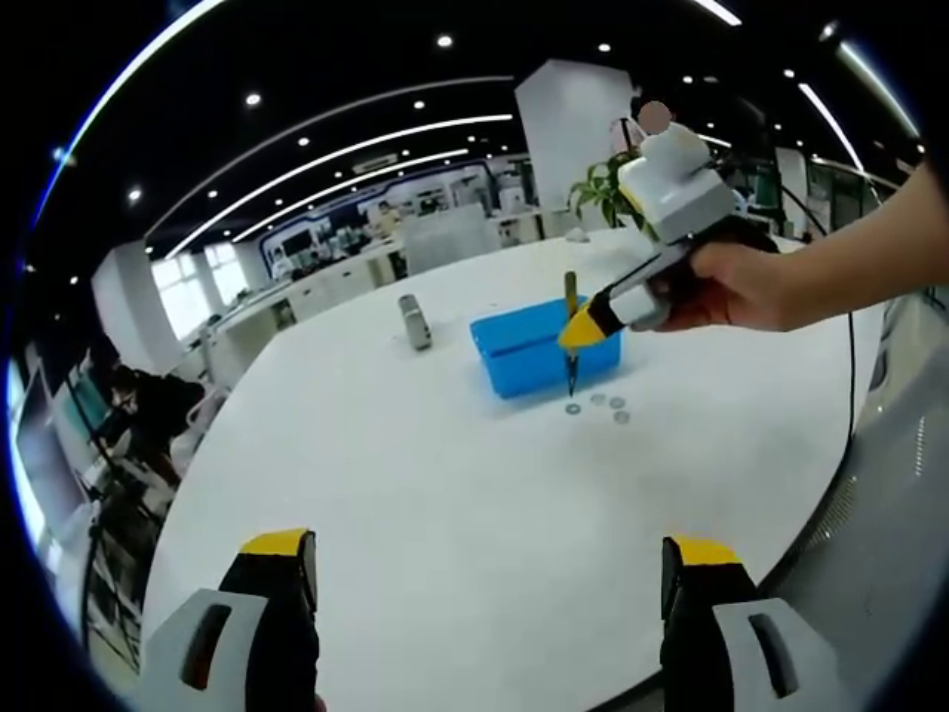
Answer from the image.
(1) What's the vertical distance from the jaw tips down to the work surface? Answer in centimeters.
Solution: Approx. 10.1 cm
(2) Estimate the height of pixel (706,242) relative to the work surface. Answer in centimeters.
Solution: Approx. 17.1 cm
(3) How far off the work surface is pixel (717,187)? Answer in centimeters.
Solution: Approx. 21.0 cm
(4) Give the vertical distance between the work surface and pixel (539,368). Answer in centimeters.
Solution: Approx. 2.9 cm
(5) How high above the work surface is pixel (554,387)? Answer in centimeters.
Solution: Approx. 0.0 cm
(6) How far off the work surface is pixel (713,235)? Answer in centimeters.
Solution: Approx. 17.6 cm
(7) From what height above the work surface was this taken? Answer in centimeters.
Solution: Approx. 21.2 cm
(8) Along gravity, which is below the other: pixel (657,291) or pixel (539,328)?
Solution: Pixel (539,328)
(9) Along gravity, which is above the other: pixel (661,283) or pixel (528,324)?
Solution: Pixel (661,283)
